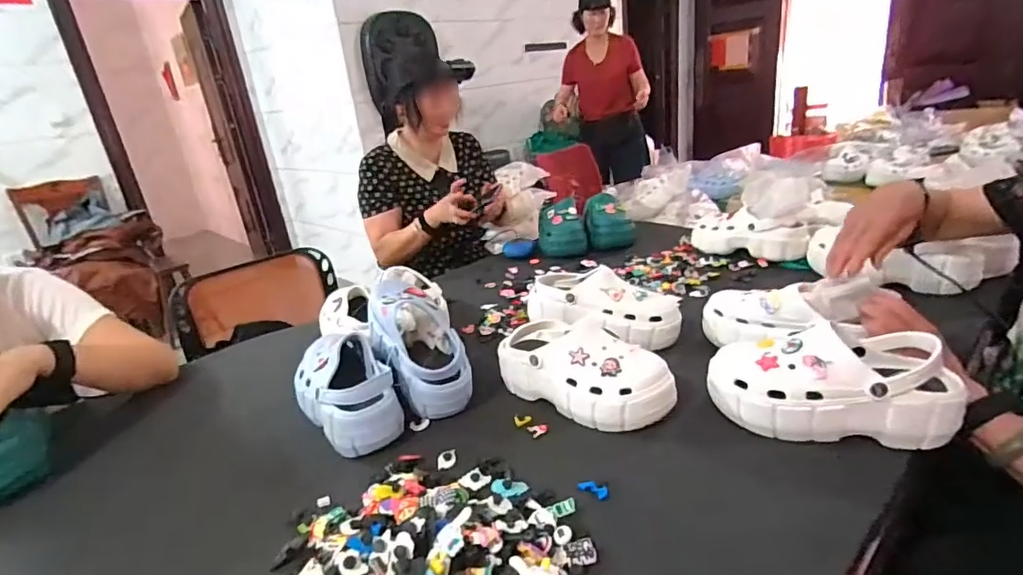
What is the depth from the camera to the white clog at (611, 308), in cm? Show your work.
Opposite edges: (530, 287), (682, 324)
Physical size across the view ≈ 26.1 cm
Size in pixels = √((682 − 530)² + (324 − 287)²) = 156 px
Focal length ≈ 520 px
Distance from the camera = focal length × physical size / size in pixels = 520 × 26.1 / 156 = 87.0 cm
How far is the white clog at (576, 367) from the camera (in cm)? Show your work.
Opposite edges: (505, 337), (671, 409)
Physical size across the view ≈ 24.5 cm
Size in pixels = √((671 − 505)² + (409 − 337)²) = 181 px
Distance from the camera = focal length × physical size / size in pixels = 520 × 24.5 / 181 = 70.4 cm
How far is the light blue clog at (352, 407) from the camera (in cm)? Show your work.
Opposite edges: (312, 343), (390, 444)
Physical size across the view ≈ 17.5 cm
Size in pixels = √((390 − 312)² + (444 − 343)²) = 128 px
Distance from the camera = focal length × physical size / size in pixels = 520 × 17.5 / 128 = 71.1 cm
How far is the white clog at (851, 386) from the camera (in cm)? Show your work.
Opposite edges: (707, 373), (968, 393)
Physical size across the view ≈ 30.9 cm
Size in pixels = √((968 − 707)² + (393 − 373)²) = 262 px
Distance from the camera = focal length × physical size / size in pixels = 520 × 30.9 / 262 = 61.3 cm
